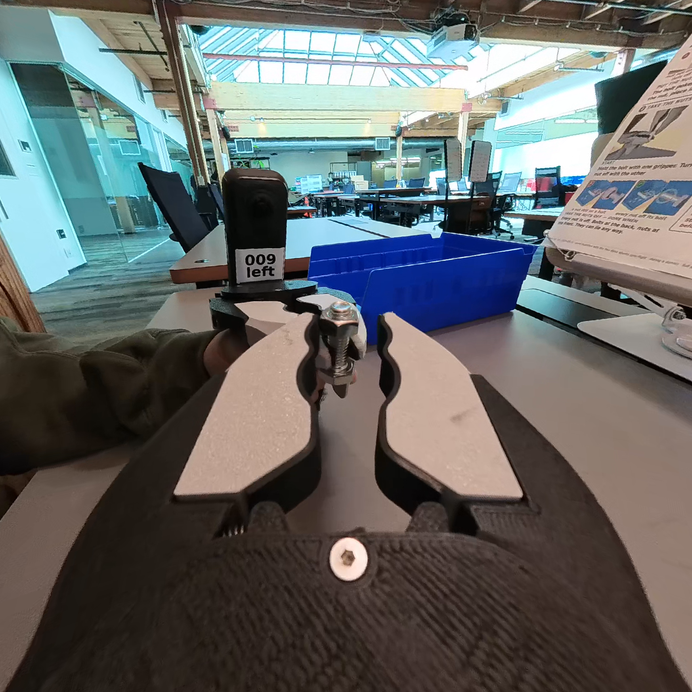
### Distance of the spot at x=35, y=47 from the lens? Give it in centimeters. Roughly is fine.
358 centimeters

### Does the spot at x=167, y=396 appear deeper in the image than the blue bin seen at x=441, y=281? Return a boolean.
false

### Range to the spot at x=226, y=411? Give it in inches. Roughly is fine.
3 inches

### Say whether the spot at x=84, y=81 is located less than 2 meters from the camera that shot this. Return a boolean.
false

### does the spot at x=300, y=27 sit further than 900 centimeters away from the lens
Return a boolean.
false

